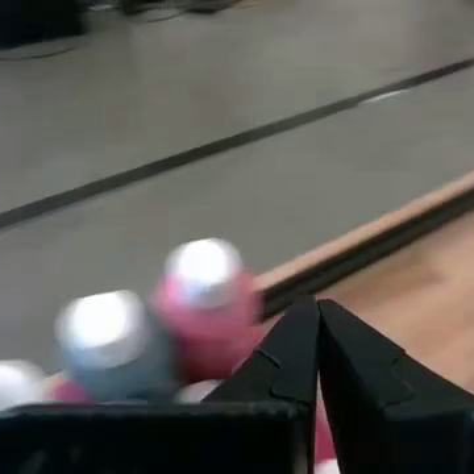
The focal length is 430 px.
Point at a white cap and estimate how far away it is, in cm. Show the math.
Position in the image: (103, 321)
Edges: (95, 296), (111, 366)
Size in pixels = sqrt((111 - 95)^2 + (366 - 296)^2) = 72 px
Real size: about 3.1 cm
Depth = focal length * real size / size in pixels = 430 * 3.1 / 72 = 18.5 cm
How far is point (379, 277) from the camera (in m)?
0.398
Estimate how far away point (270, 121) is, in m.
1.904
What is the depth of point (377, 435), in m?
0.061
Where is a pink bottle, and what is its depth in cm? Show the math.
Position in the image: (208, 304)
Edges: (167, 326), (255, 290)
Size in pixels = sqrt((255 - 167)^2 + (326 - 290)^2) = 95 px
Real size: about 4.7 cm
Depth = focal length * real size / size in pixels = 430 * 4.7 / 95 = 21.3 cm
